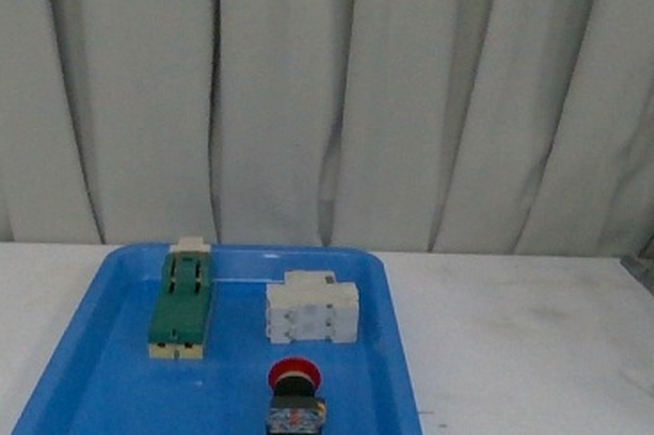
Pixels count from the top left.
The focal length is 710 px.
### To push the blue tray at (93, 418) off the farther of the photo's left and right edges, which side of it do I poke, left or right?
left

### Exchanging the green block at (183, 302) with the white block at (313, 311), does the white block at (313, 311) travel toward the image's right or left side?
left

### Looking from the camera, on which side of the green block at (183, 302) would you find the white block at (313, 311), left or right?
right

